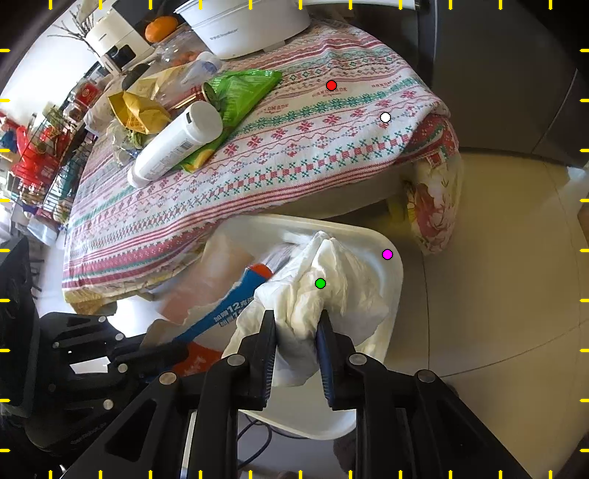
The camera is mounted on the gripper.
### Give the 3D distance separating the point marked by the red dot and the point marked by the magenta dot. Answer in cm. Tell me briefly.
Close to 20.0 cm.

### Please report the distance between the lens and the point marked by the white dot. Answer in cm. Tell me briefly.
About 16.5 cm.

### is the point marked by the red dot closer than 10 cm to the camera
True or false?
False.

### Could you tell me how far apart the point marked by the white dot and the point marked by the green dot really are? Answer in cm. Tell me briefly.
Best guess: 16.5 cm.

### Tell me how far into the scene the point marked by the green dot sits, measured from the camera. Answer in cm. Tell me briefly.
Somewhere near 11.2 cm.

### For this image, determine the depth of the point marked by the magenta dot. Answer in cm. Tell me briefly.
Looks like 20.3 cm.

